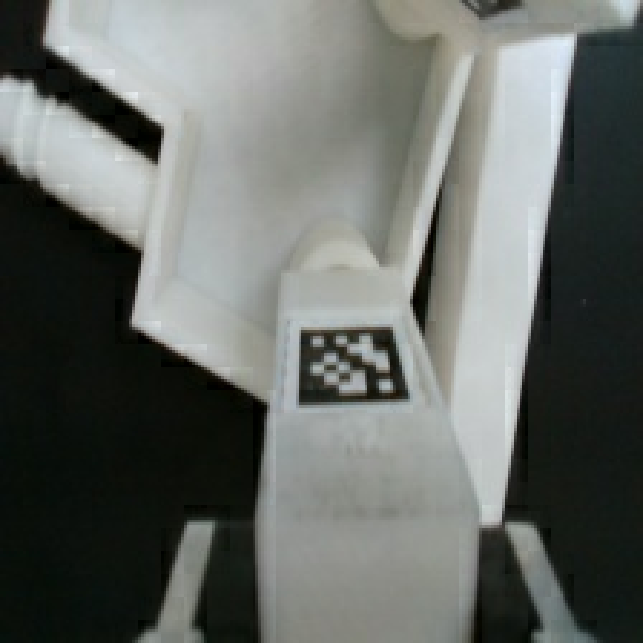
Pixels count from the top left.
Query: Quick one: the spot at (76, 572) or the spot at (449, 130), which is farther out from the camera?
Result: the spot at (76, 572)
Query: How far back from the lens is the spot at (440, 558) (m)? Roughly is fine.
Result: around 0.06 meters
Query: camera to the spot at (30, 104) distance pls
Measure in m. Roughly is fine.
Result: around 0.13 meters
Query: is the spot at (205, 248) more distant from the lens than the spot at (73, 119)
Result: yes
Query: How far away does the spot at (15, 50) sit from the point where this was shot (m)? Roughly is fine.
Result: around 0.14 meters
